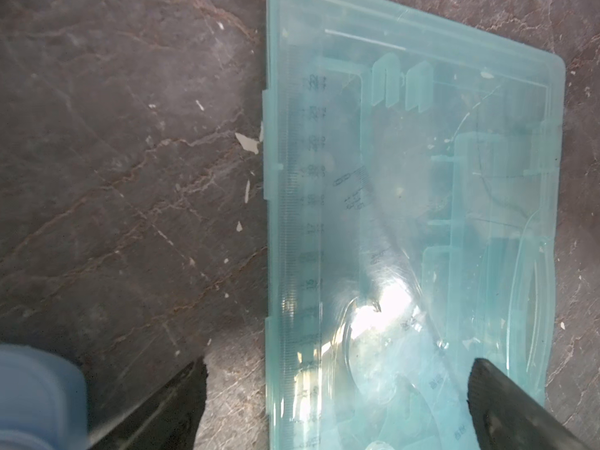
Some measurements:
Prompt: Which half, top or bottom, does the case @ (415, 177) occupy after the frame is given a three-quarter turn anticlockwise?
Response: bottom

Prompt: If this image were displayed mirrored, would the part of the case @ (415, 177) show up on the left or right half?
Response: left

